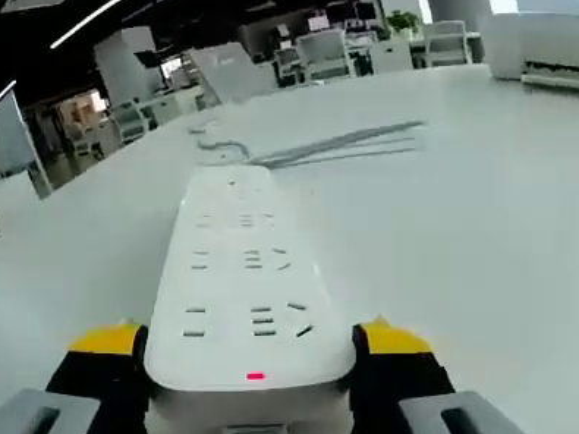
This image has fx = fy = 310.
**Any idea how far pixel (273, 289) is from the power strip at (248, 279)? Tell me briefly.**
I get 12 mm.

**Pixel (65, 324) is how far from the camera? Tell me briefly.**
That's 182 mm.

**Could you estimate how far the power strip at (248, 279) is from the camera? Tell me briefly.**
The power strip at (248, 279) sits about 122 mm away.

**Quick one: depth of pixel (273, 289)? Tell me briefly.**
Around 117 mm.

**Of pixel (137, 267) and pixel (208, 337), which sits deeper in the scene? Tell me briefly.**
That would be pixel (137, 267).

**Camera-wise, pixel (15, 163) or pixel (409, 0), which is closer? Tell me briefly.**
Should be pixel (15, 163).

